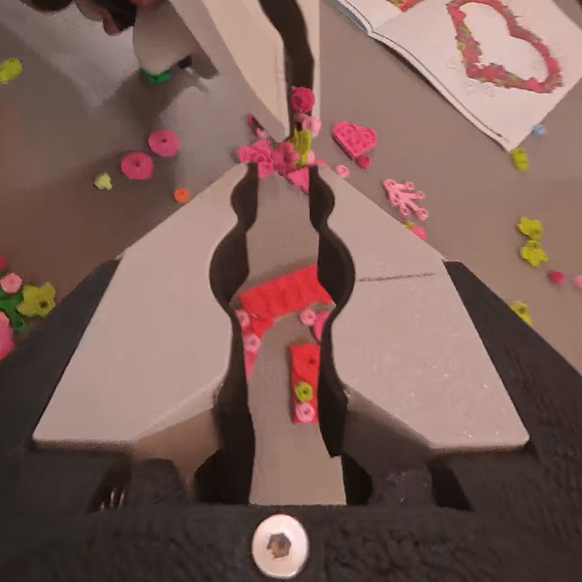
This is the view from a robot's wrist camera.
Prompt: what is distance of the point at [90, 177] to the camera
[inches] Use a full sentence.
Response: From the viewpoint of this photo, the point at [90, 177] is 9 inches away.

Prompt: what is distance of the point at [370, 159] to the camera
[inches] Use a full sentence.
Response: From the viewpoint of this photo, the point at [370, 159] is 11 inches away.

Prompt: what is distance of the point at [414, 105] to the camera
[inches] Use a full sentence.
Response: From the viewpoint of this photo, the point at [414, 105] is 12 inches away.

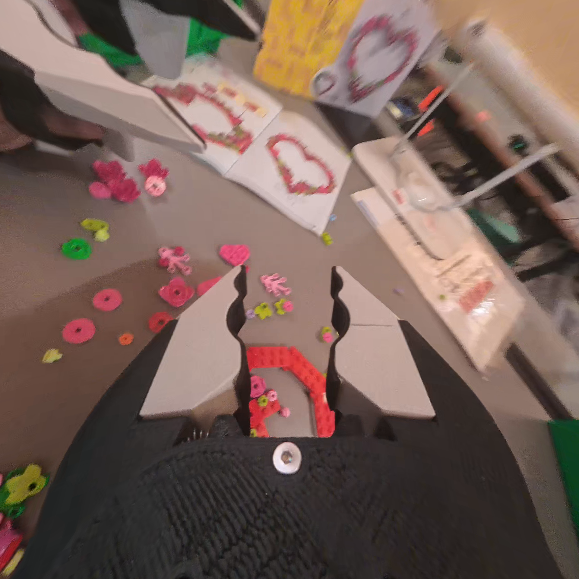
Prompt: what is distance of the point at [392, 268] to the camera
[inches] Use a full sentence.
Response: From the viewpoint of this photo, the point at [392, 268] is 12 inches away.

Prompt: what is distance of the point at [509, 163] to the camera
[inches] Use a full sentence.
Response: From the viewpoint of this photo, the point at [509, 163] is 45 inches away.

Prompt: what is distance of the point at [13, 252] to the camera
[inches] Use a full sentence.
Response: From the viewpoint of this photo, the point at [13, 252] is 6 inches away.

